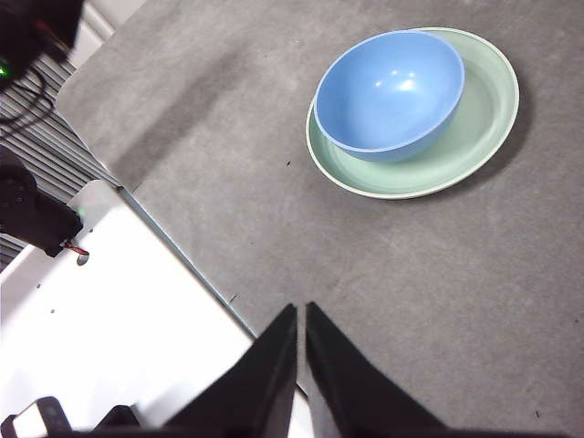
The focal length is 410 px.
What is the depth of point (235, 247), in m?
0.43
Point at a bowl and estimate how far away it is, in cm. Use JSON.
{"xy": [388, 98], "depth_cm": 42.4}
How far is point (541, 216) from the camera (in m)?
0.33
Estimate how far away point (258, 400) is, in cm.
7.4
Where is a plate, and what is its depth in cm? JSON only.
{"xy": [481, 125], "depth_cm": 38.0}
